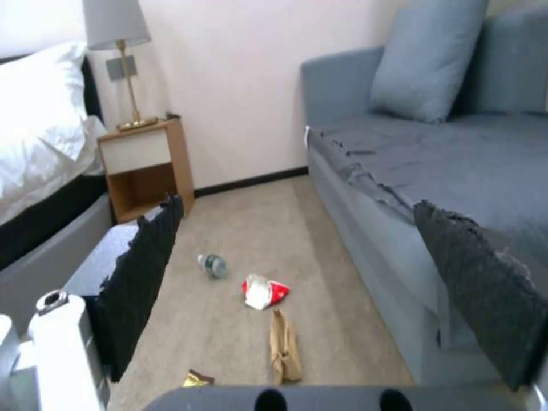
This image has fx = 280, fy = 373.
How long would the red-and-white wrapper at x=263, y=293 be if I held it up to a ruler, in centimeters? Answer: around 14.2cm
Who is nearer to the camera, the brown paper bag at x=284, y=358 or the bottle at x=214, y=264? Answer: the brown paper bag
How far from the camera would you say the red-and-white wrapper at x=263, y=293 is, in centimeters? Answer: around 94.1cm
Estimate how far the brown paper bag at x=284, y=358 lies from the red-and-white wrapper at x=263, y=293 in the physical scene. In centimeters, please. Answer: around 27.7cm
